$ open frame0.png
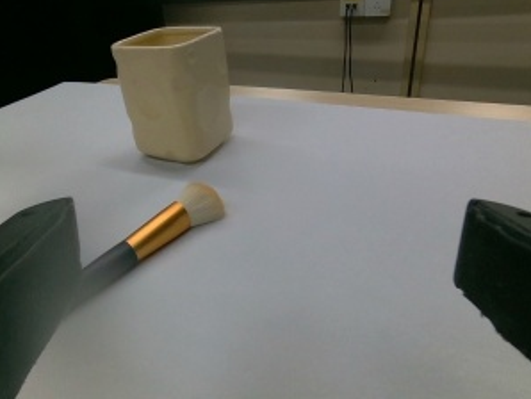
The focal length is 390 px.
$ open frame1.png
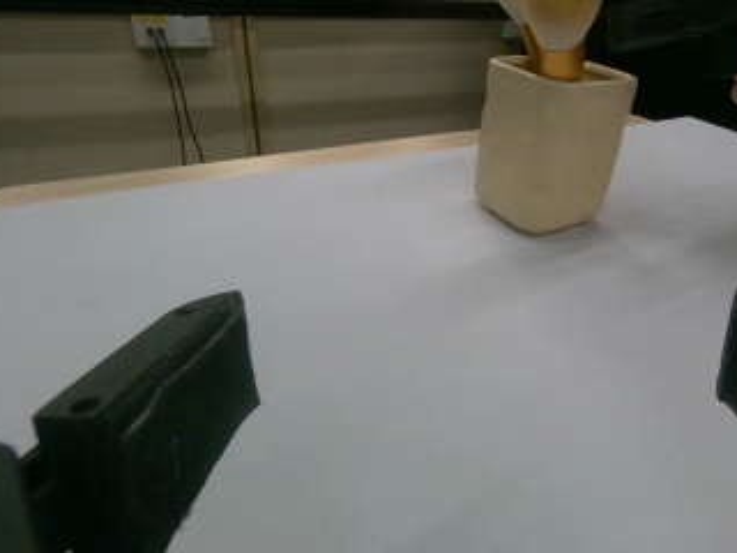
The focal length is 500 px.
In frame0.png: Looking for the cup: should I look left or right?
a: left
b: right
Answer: a: left
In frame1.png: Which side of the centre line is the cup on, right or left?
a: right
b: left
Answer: a: right
